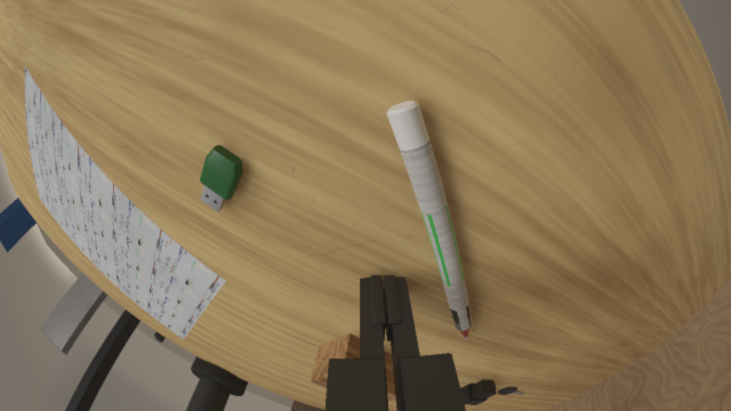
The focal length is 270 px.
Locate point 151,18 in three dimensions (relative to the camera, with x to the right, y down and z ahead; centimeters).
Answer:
(-9.5, -8.3, 7.5)

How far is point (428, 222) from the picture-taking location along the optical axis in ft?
0.338

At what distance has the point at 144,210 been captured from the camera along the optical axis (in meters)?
0.142

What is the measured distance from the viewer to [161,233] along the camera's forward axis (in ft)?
0.494

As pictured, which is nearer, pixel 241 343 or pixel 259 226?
pixel 259 226

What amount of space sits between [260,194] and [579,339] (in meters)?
0.257

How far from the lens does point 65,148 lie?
12.5cm

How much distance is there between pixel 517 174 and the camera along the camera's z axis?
0.317 feet

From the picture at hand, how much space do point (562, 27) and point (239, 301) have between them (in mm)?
236

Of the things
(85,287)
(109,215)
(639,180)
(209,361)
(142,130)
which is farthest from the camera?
(85,287)

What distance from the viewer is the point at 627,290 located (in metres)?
0.124

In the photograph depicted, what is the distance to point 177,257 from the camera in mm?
162

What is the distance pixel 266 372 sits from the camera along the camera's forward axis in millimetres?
265

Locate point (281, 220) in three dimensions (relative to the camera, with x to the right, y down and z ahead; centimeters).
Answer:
(-4.0, 0.7, 12.6)

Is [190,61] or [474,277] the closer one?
[190,61]

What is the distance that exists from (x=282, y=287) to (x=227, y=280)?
0.141ft

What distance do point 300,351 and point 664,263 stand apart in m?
0.296
